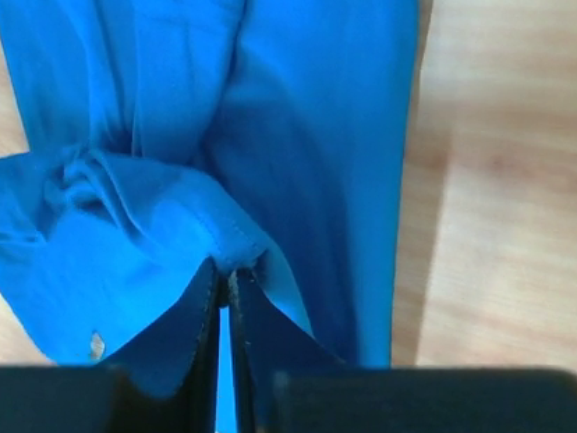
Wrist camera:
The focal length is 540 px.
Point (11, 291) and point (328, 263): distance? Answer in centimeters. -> 17.7 centimeters
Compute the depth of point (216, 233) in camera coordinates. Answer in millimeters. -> 148 millimeters
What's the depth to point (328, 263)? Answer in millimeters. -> 201 millimeters
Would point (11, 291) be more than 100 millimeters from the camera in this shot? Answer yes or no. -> Yes
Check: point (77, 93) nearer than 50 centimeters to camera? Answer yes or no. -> Yes
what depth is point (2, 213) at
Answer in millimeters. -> 216 millimeters
